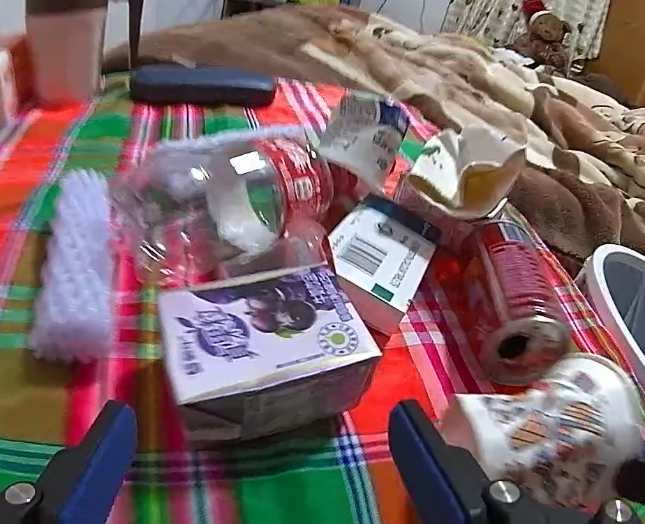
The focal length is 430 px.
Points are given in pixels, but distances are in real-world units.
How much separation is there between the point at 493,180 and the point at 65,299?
0.222 metres

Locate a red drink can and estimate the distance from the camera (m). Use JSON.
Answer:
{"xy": [515, 300], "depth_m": 0.191}

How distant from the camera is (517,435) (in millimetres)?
128

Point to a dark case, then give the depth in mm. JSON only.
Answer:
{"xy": [201, 84], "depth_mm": 381}

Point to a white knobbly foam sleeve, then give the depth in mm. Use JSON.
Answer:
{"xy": [75, 272], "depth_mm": 153}

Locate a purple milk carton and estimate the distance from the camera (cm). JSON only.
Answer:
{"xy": [264, 345], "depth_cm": 14.0}

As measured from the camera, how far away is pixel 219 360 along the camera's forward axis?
0.133 meters

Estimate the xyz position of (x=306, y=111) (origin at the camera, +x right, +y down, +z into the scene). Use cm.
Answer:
(-1.3, -15.7, 42.9)

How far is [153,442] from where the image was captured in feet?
0.461

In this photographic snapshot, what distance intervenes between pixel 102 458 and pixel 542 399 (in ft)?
0.467

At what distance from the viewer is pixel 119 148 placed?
29.1cm

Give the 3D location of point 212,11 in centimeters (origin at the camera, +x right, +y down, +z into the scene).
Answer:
(-53.5, -134.7, 195.1)

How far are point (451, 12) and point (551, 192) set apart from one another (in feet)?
7.150

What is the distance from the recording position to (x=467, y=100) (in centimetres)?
89.1

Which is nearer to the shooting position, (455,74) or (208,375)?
(208,375)

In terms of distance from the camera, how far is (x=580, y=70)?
2107mm

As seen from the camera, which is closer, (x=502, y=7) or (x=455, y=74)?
(x=455, y=74)

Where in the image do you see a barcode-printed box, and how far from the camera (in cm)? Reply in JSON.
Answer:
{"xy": [386, 258], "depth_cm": 22.9}

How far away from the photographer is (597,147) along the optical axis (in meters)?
0.890

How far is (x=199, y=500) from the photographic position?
0.129 metres

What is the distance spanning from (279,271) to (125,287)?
0.083m

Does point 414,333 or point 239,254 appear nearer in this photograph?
point 239,254

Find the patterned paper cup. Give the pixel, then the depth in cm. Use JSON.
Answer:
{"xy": [550, 429], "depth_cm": 12.7}
